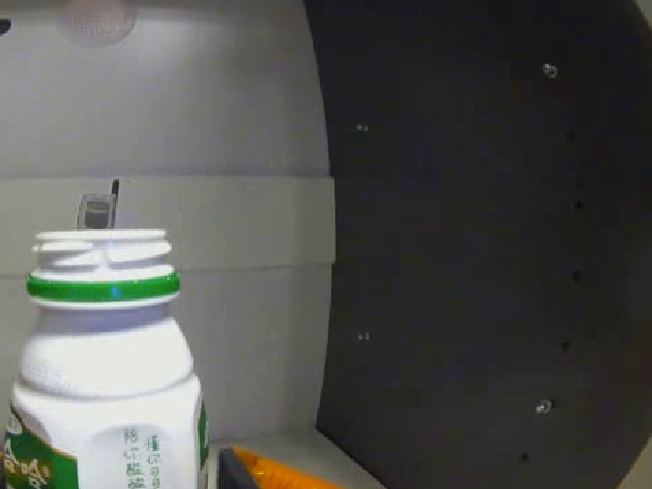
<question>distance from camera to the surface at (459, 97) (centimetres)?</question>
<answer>The camera is 21.8 centimetres from the surface at (459, 97).</answer>
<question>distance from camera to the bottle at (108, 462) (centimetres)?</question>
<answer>The camera is 7.4 centimetres from the bottle at (108, 462).</answer>
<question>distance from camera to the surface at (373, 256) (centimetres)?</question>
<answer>The camera is 29.7 centimetres from the surface at (373, 256).</answer>
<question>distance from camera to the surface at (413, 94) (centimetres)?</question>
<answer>The camera is 24.9 centimetres from the surface at (413, 94).</answer>
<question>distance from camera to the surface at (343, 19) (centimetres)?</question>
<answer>The camera is 29.4 centimetres from the surface at (343, 19).</answer>
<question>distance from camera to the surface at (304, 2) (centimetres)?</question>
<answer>The camera is 33.7 centimetres from the surface at (304, 2).</answer>
